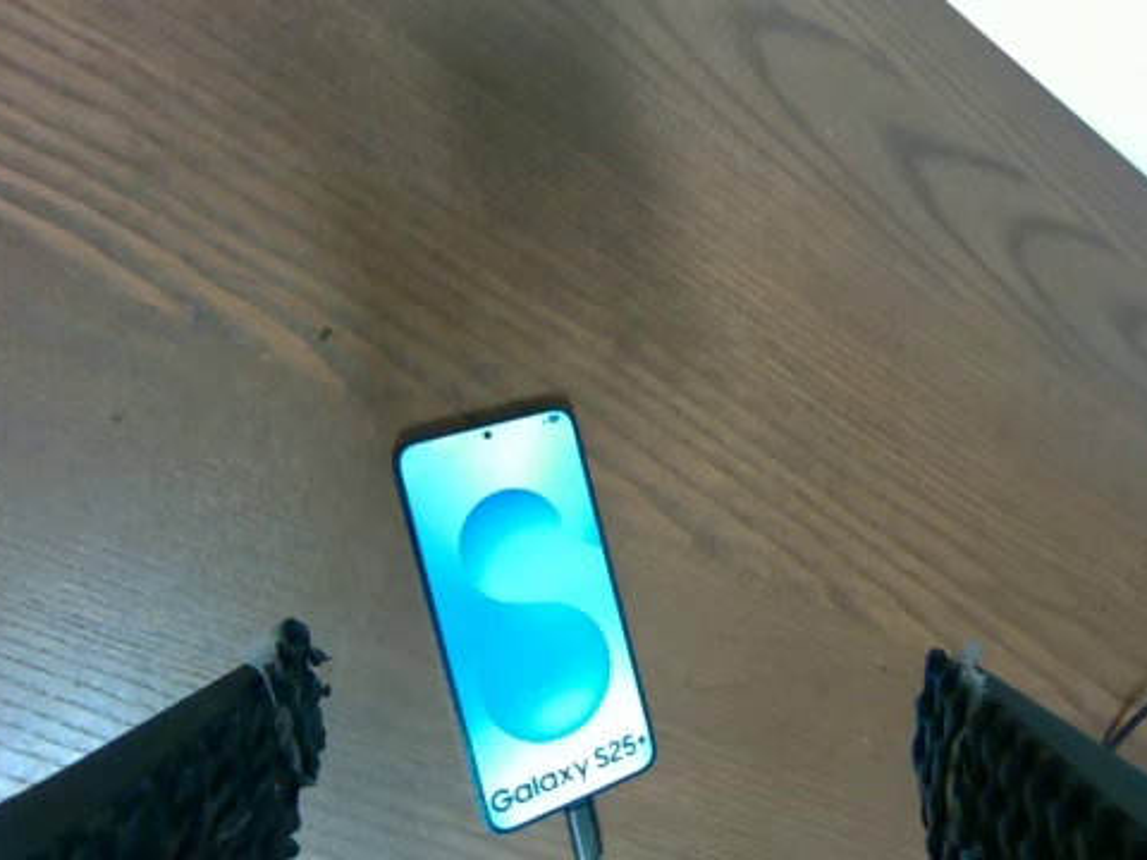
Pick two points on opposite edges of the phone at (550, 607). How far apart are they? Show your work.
True size ≈ 7.3 cm
Edges: (438, 636), (616, 591)
Size in pixels = √((616 - 438)² + (636 - 591)²) = 184 px
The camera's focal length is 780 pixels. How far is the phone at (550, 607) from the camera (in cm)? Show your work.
Distance from the camera = focal length · true size / size in pixels = 780 · 7.3 / 184 = 30.9 cm
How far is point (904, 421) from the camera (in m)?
0.405
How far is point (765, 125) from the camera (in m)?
0.383
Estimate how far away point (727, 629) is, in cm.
35.2
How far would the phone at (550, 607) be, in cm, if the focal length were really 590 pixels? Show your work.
Distance from the camera = focal length · true size / size in pixels = 590 · 7.3 / 184 = 23.4 cm
